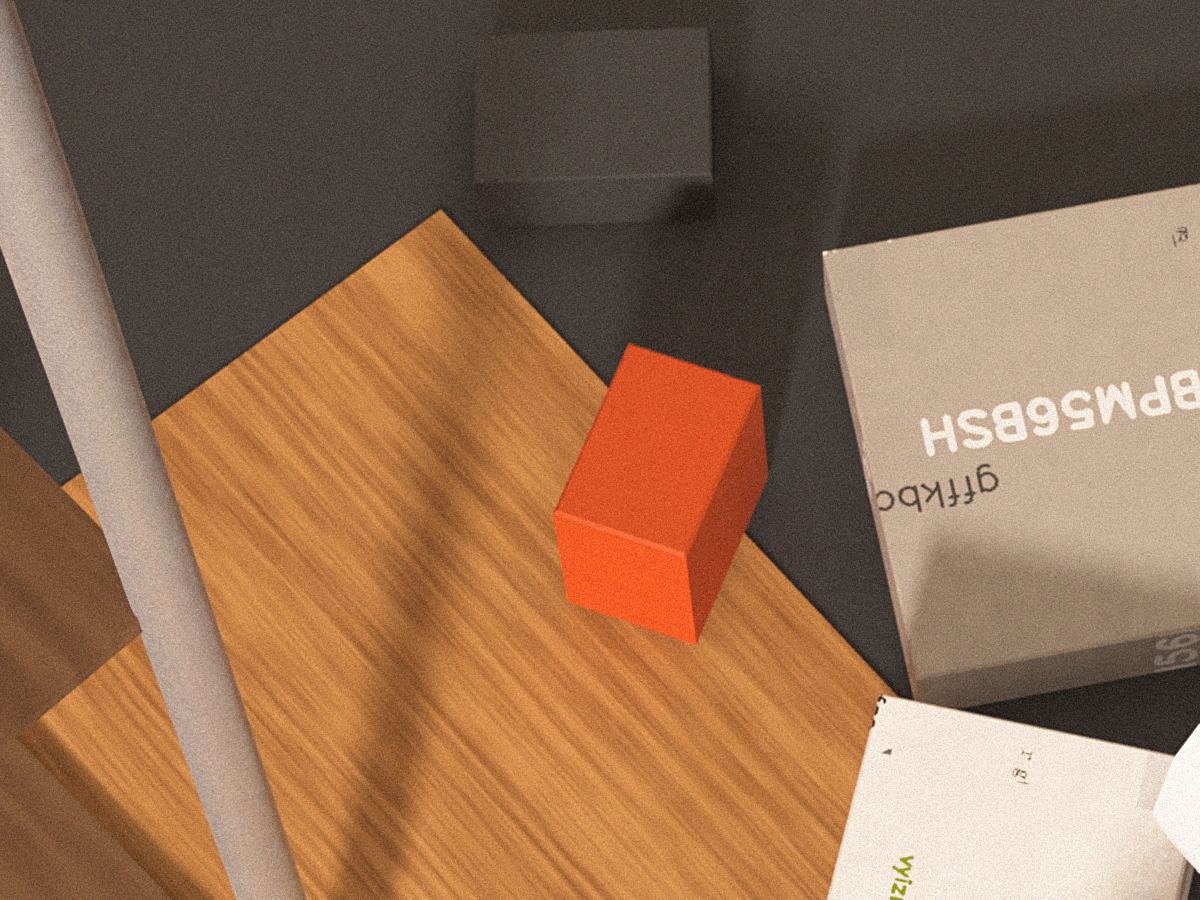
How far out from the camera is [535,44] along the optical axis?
1.462 metres

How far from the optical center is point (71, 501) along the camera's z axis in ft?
3.560

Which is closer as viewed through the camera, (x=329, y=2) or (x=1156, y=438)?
(x=1156, y=438)

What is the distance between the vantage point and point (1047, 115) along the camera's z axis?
1.471 m

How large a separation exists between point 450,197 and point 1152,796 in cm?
30.5

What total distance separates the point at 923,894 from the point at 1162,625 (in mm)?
120

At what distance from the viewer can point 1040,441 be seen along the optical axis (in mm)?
1392

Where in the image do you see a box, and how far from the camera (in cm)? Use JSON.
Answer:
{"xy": [595, 127], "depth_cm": 144.7}

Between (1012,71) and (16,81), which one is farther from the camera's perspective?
(1012,71)

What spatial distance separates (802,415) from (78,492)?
0.698 ft

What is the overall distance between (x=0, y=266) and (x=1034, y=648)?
0.338 metres

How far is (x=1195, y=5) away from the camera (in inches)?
58.46

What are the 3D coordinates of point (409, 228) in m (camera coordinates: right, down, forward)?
(-0.057, -0.066, 1.468)

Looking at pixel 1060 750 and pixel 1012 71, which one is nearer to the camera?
pixel 1060 750

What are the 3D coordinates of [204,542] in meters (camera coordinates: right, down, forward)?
(-0.115, 0.027, 1.424)

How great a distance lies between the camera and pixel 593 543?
4.469 ft

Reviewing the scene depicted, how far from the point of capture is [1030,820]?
1303 mm

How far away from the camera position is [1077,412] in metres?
1.396
